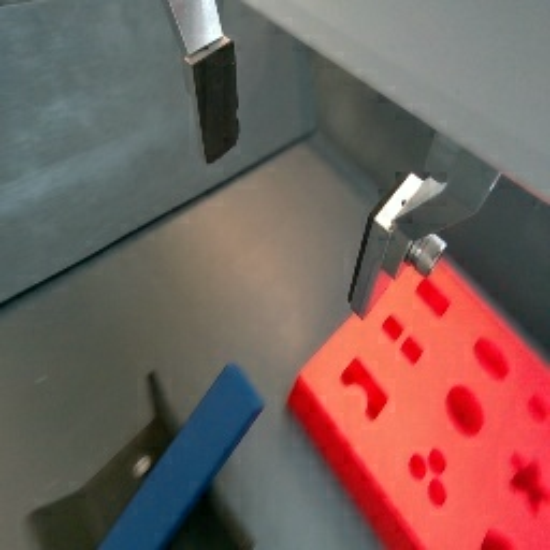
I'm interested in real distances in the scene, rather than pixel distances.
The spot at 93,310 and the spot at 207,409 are 7.6 inches apart.
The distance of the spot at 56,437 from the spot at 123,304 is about 4.5 inches.
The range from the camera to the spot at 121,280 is 14.8 inches.
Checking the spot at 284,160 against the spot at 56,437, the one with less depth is the spot at 56,437.
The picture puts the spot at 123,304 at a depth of 14.3 inches.
